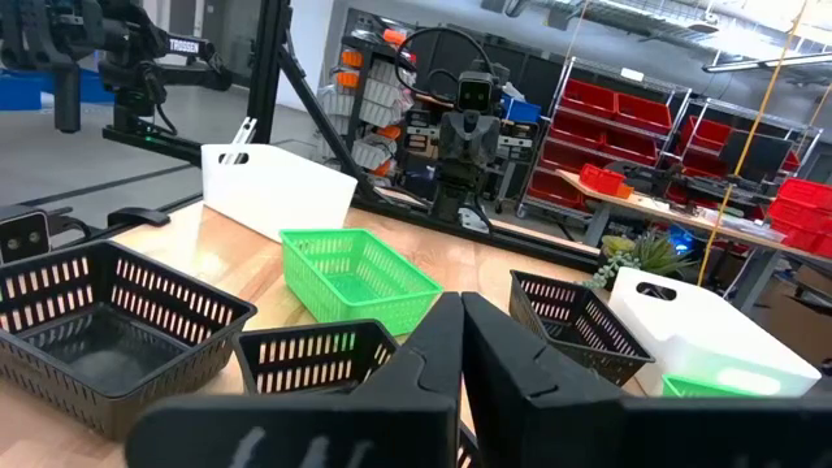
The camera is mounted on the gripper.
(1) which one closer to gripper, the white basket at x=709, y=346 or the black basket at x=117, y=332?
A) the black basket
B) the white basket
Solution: A
